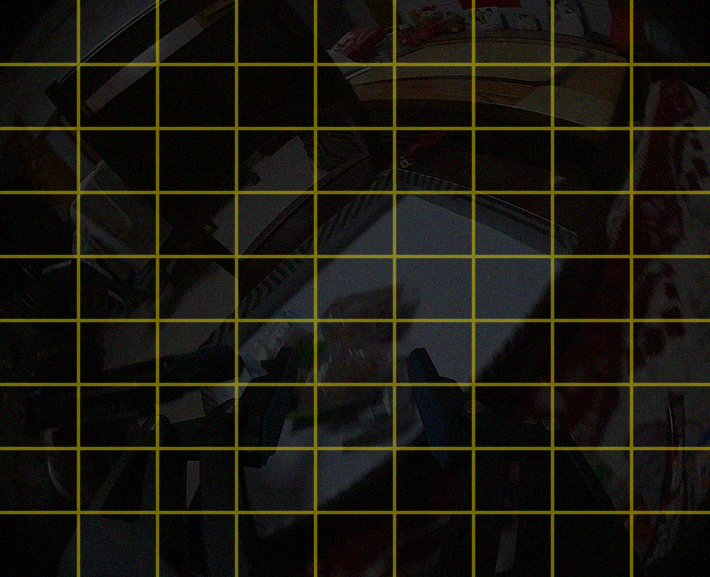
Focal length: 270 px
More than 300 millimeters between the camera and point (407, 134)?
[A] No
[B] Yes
[B] Yes
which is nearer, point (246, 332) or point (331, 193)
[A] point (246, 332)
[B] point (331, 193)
[A] point (246, 332)
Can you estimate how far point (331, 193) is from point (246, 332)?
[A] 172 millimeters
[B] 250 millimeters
[B] 250 millimeters
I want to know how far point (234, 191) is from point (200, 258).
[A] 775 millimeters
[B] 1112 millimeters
[A] 775 millimeters
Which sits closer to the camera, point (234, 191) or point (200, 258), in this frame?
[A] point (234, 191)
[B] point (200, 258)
[B] point (200, 258)
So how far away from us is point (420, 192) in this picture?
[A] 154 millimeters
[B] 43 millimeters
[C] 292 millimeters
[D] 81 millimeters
[C] 292 millimeters
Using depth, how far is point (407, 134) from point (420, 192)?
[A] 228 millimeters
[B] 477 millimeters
[B] 477 millimeters
